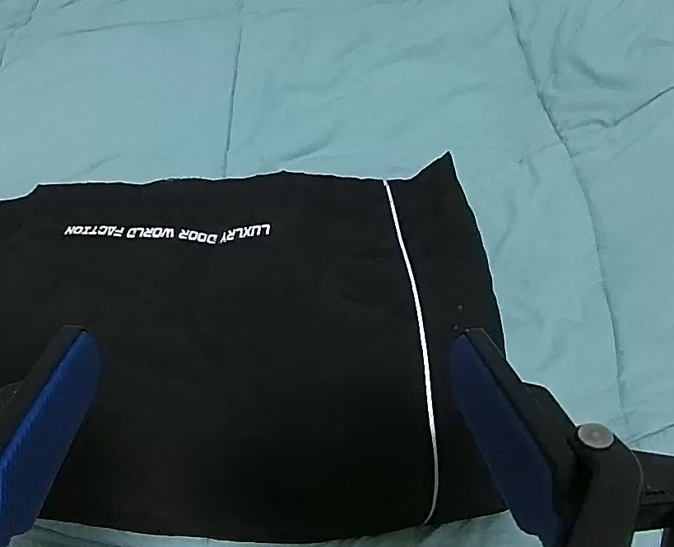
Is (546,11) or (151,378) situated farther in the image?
(546,11)

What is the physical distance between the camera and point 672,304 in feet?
1.38

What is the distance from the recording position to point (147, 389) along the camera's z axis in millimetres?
361

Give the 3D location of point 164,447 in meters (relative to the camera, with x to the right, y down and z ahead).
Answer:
(-0.122, 0.131, 0.342)

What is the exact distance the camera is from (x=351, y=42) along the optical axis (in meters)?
0.61

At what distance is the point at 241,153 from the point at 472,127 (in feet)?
0.88

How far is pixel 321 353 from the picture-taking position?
383 mm

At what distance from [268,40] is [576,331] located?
20.72 inches

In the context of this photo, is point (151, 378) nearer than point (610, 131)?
Yes

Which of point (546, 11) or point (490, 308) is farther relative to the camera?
point (546, 11)

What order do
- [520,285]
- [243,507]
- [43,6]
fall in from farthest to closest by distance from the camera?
[43,6] → [520,285] → [243,507]

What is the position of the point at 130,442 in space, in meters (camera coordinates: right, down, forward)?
(-0.148, 0.130, 0.340)

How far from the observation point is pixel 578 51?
507 millimetres

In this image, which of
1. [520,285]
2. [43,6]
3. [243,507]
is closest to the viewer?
[243,507]

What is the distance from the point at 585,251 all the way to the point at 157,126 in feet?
1.67

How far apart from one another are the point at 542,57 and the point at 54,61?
67.9 cm

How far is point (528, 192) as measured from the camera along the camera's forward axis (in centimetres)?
49.4

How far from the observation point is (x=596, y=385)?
0.42 m

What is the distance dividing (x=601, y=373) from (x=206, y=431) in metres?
0.35

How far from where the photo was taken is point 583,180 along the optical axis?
486 mm

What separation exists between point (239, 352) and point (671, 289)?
412mm

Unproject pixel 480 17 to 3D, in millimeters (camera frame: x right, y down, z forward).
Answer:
(194, -321, 574)

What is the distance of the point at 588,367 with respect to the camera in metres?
0.42
